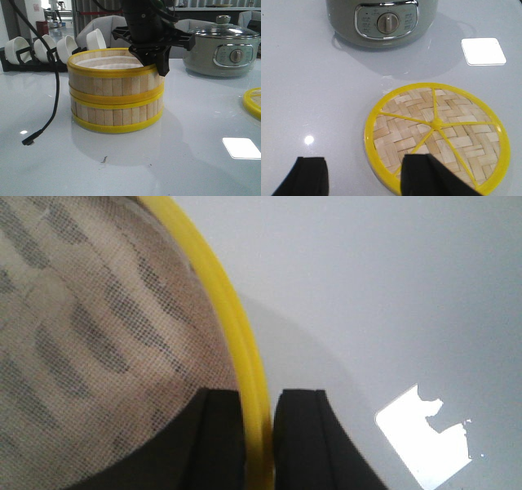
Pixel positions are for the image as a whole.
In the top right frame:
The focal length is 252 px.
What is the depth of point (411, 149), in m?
0.372
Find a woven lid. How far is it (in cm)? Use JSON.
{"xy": [436, 134], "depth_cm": 37.9}
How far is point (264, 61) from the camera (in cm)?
55.3
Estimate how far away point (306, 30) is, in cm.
61.2
